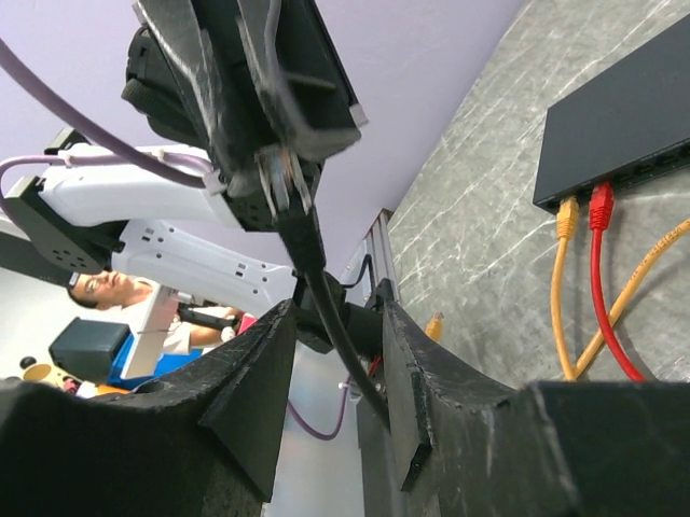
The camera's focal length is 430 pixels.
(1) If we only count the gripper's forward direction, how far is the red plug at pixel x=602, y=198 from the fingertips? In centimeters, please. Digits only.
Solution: 13.7
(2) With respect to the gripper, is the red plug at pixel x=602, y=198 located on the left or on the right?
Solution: right
